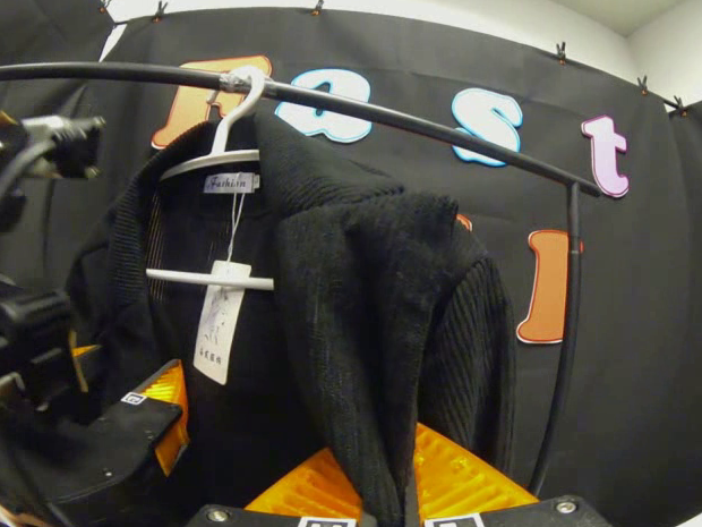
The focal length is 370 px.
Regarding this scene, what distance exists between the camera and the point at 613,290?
77.5cm

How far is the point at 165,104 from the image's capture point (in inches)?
30.60

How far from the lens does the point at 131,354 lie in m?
0.248

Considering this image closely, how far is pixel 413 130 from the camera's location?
320mm

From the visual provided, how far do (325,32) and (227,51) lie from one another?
0.943 ft

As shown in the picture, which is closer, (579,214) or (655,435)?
(579,214)

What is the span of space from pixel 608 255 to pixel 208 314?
949 millimetres

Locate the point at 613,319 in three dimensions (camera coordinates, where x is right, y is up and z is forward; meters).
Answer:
(0.688, -0.177, 0.768)

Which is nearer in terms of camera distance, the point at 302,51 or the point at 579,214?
the point at 579,214

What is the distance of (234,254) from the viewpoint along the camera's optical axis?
0.255 m

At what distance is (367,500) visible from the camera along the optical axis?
8.3cm

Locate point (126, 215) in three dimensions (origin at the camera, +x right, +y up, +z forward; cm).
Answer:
(-18.5, 4.1, 25.3)

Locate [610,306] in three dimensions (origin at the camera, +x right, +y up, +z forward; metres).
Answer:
(0.679, -0.138, 0.771)

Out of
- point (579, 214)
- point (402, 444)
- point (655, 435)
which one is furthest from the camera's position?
point (655, 435)

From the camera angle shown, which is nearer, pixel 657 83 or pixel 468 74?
pixel 468 74

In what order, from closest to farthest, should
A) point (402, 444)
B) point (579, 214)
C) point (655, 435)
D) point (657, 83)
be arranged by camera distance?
point (402, 444) → point (579, 214) → point (655, 435) → point (657, 83)

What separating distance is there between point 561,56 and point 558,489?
1531 mm

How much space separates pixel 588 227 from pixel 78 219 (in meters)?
1.295

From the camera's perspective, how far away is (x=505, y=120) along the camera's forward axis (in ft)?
2.652

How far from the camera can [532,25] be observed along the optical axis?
4.411 ft

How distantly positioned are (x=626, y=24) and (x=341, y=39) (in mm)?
2312

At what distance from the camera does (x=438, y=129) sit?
32.4 cm

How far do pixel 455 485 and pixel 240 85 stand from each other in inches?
12.53
